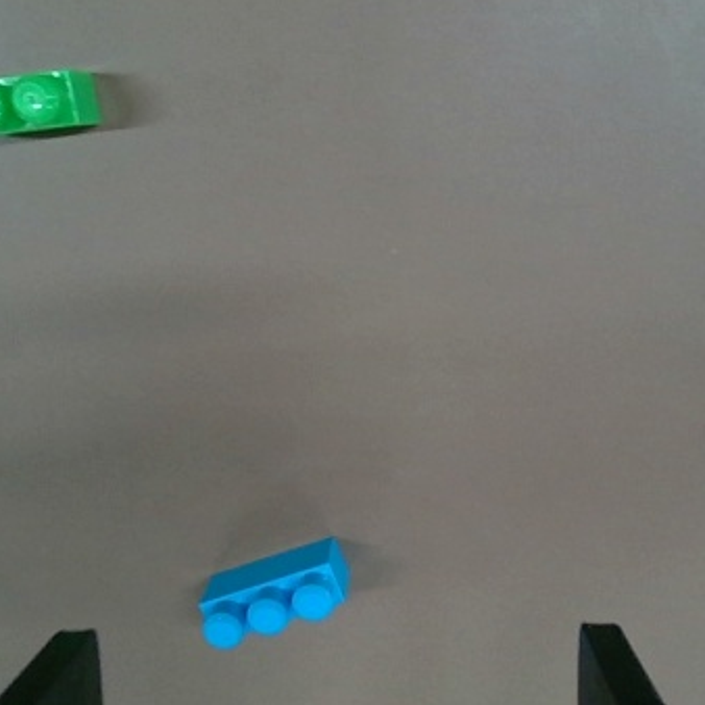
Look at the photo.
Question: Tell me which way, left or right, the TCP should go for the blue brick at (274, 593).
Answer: left

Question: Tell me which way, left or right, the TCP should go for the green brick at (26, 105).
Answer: left

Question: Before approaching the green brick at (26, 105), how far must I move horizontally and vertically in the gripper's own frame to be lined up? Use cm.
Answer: 19.3 centimetres to the left, 16.4 centimetres up

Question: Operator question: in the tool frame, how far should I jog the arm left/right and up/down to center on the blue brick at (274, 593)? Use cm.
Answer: 7.0 centimetres to the left, 13.9 centimetres down

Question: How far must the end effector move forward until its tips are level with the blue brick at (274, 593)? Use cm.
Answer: 35.7 centimetres

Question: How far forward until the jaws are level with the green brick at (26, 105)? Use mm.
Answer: 292 millimetres

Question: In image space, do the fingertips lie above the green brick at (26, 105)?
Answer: no

